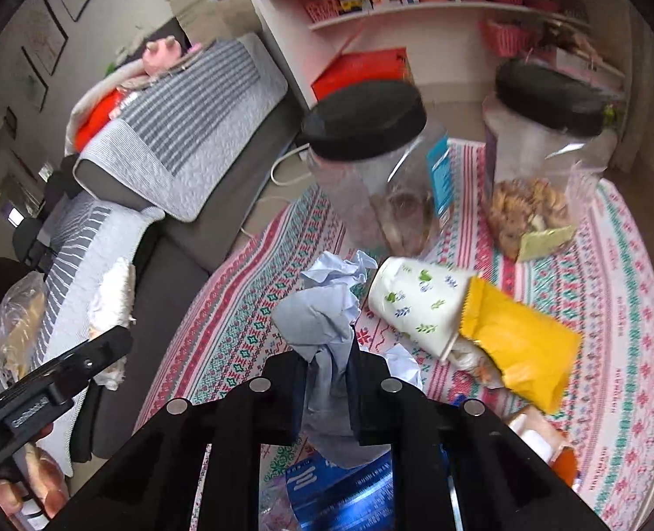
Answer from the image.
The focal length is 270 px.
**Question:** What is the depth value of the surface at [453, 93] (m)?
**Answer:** 0.83m

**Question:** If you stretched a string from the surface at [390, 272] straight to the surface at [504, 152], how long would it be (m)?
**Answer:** 0.14m

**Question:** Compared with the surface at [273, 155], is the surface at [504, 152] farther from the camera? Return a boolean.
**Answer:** false

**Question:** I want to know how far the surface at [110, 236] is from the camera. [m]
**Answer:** 0.40m

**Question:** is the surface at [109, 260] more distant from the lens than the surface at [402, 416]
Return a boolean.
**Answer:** true

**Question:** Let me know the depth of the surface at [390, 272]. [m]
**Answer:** 0.22m

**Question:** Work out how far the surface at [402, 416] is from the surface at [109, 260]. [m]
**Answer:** 0.54m

